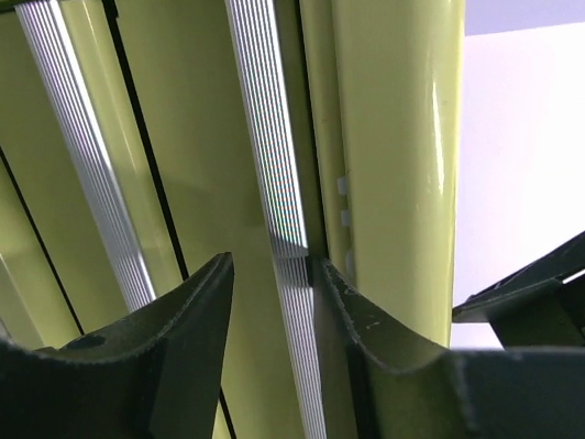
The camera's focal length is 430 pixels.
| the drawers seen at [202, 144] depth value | 0.127 meters |
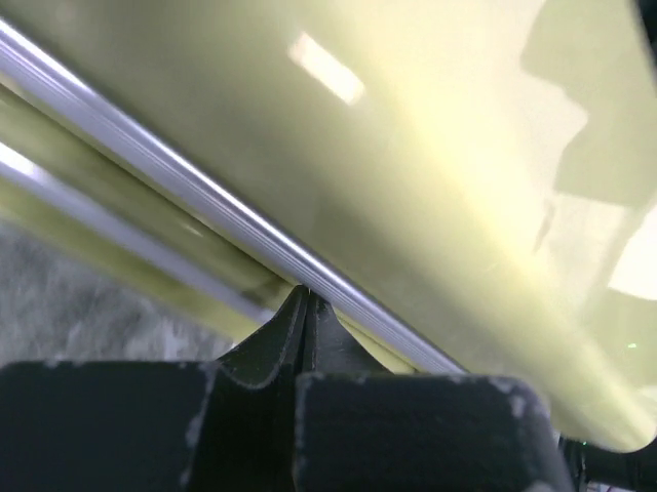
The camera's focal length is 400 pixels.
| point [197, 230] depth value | 0.135 meters |
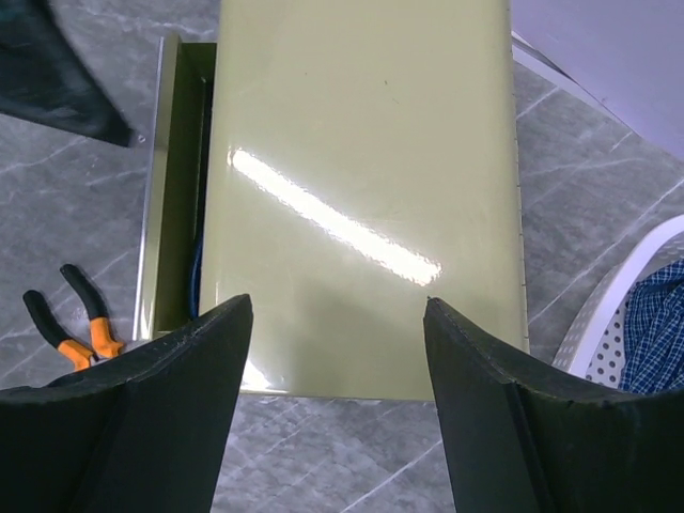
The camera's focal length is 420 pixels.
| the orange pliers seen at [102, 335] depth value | 0.356 meters |
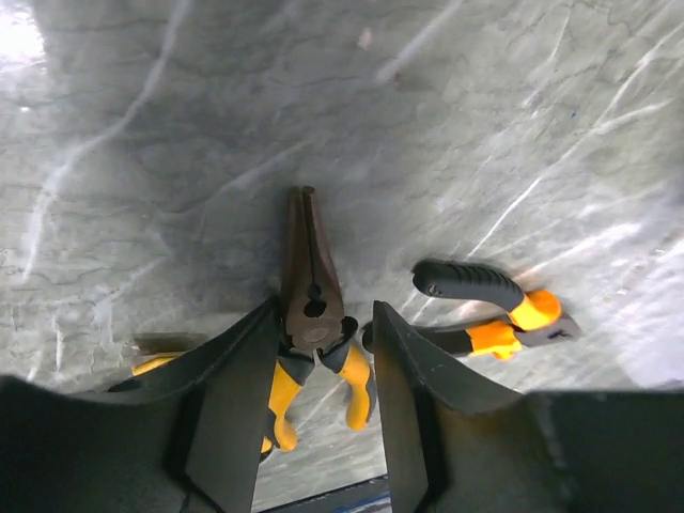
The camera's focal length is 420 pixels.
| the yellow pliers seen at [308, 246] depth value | 0.119 meters |
